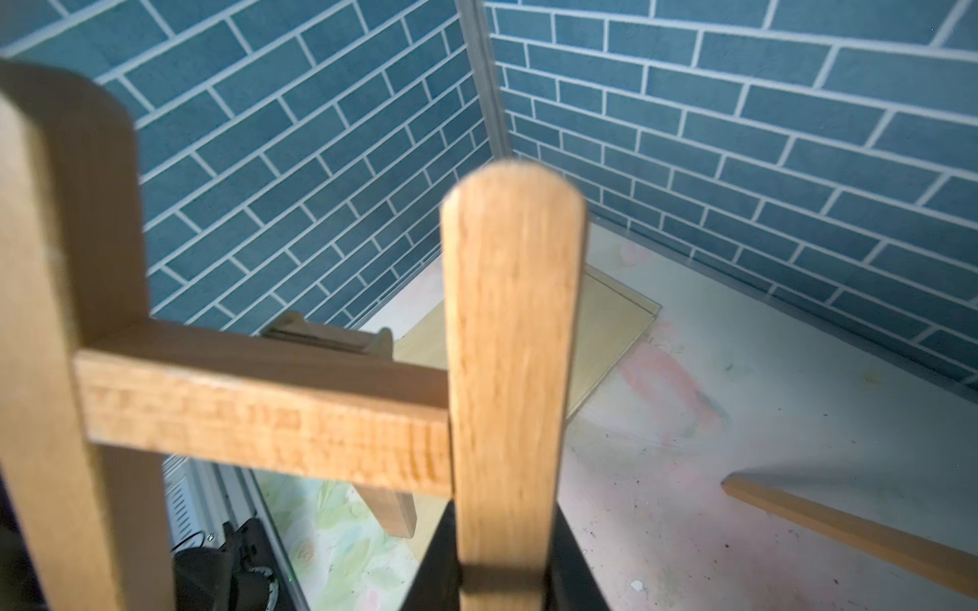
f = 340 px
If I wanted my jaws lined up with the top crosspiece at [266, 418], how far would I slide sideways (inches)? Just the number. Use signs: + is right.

-1.8

